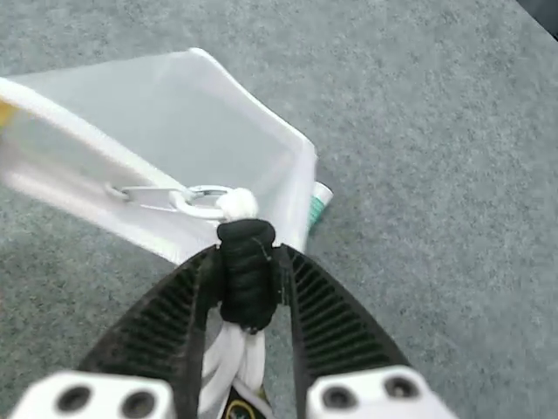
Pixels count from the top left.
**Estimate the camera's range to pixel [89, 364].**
roughly 8.1 centimetres

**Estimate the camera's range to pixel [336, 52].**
roughly 34.1 centimetres

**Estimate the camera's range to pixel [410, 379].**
roughly 7.7 centimetres

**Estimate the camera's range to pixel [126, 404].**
roughly 7.1 centimetres

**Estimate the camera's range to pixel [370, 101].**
roughly 34.0 centimetres

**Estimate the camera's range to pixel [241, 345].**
roughly 13.2 centimetres

